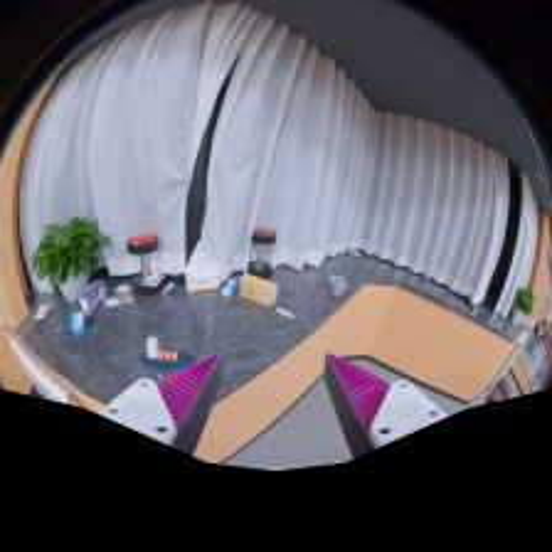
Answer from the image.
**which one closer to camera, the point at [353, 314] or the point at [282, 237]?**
the point at [282, 237]

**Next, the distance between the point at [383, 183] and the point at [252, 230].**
roughly 1444 millimeters

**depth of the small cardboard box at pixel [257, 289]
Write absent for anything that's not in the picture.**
roughly 1010 millimeters

